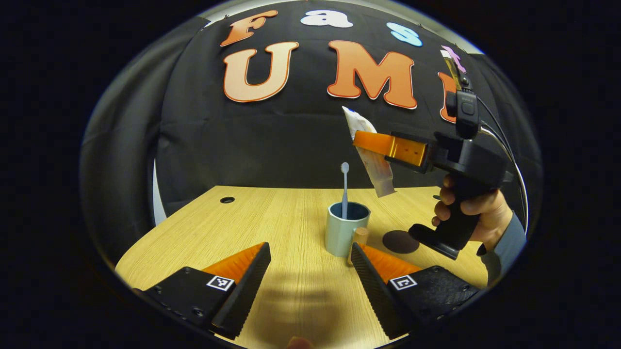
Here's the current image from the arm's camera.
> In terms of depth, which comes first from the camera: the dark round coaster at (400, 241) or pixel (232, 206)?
the dark round coaster at (400, 241)
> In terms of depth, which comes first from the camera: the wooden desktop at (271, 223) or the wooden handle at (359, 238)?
the wooden handle
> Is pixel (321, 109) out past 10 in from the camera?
yes
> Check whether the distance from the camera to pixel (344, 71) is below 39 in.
yes
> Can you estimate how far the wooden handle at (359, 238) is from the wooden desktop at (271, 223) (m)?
0.258 m
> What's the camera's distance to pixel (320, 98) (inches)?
20.1 in
